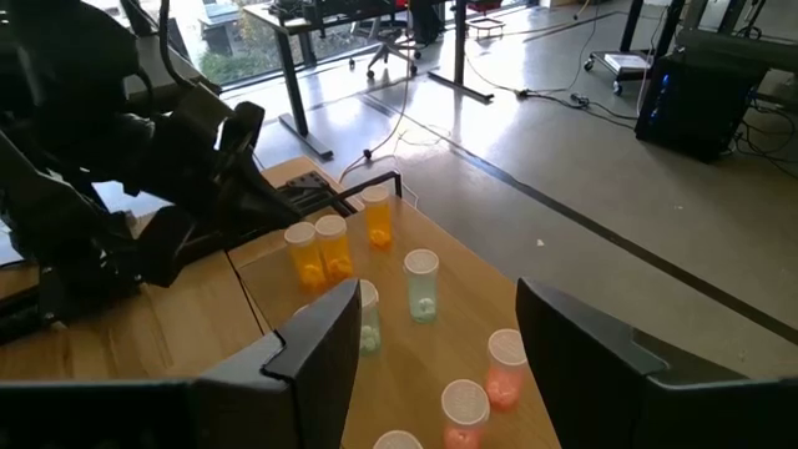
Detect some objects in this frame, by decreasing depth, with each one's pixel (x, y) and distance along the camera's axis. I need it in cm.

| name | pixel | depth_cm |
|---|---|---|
| office chair | [387, 33] | 345.6 |
| black desk | [456, 82] | 324.5 |
| black desk | [296, 120] | 272.0 |
| black computer tower | [695, 104] | 222.5 |
| orange plastic cup | [374, 198] | 38.6 |
| orange plastic cup | [299, 237] | 34.5 |
| orange plastic cup | [508, 357] | 24.5 |
| orange plastic cup | [465, 405] | 22.4 |

